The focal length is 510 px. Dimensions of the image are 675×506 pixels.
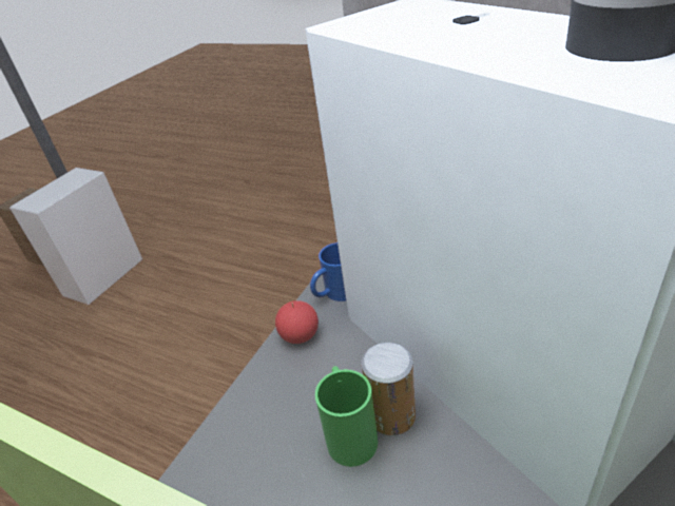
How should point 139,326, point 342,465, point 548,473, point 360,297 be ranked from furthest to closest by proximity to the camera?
point 139,326 → point 360,297 → point 342,465 → point 548,473

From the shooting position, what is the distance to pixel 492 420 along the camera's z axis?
644mm

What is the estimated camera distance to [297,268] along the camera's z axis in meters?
2.494

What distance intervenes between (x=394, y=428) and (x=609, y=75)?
49.5cm

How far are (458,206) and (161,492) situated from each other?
1.196 ft

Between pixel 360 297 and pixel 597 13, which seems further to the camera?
pixel 360 297

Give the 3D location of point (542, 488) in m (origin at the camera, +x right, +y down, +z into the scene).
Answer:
(0.248, 0.285, 0.616)

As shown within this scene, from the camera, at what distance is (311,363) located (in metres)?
0.823

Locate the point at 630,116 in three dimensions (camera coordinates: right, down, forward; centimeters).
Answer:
(19.1, -8.9, 33.2)

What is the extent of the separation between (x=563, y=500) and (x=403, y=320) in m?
0.288

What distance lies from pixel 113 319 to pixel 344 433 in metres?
2.021

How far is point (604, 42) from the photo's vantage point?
40.1 cm

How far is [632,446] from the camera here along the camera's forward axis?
522mm

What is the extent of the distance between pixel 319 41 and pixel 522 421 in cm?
50.0

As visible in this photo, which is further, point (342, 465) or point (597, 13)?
point (342, 465)

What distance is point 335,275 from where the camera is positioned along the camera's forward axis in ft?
2.935

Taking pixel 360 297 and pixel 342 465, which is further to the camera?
pixel 360 297

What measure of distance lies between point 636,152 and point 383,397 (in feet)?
1.388

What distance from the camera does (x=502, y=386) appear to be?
59.1 centimetres

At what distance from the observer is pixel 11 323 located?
7.968ft

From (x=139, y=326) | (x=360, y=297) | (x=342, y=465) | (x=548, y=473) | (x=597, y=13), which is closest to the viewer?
(x=597, y=13)

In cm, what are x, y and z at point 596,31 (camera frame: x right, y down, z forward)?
(20.4, -17.5, 40.1)

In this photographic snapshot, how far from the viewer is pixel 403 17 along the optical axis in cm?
60.1
